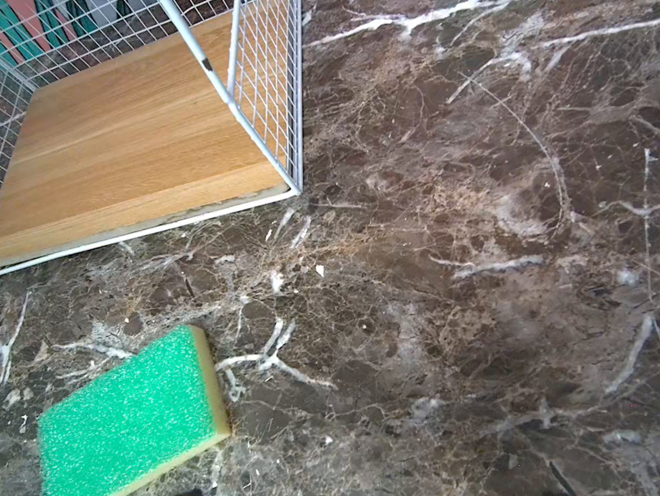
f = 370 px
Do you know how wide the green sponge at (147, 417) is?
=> Around 7.3 cm across.
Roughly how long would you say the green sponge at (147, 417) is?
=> It's about 12.1 cm long.
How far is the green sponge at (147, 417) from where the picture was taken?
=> Estimated at 21.8 cm.
